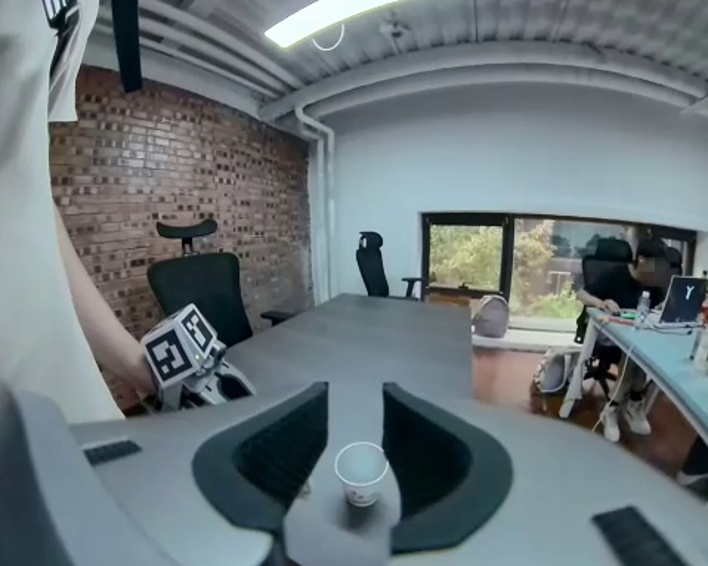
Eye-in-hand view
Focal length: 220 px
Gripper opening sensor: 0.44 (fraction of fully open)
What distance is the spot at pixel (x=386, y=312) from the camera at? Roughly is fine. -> ~1.05 metres.
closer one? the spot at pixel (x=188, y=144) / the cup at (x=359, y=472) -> The cup at (x=359, y=472).
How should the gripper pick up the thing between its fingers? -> Close gently around its sides and keep it upright, as it looks light and easy to crush.
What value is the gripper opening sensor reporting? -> The gripper opening sensor reads 0.44 of fully open.
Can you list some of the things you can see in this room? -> There are desks, black office chairs, a small cup, a cube with black-and-white markers, a laptop, bags, windows and a brick wall.
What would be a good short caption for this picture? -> Gripper reaching for a cup in an office
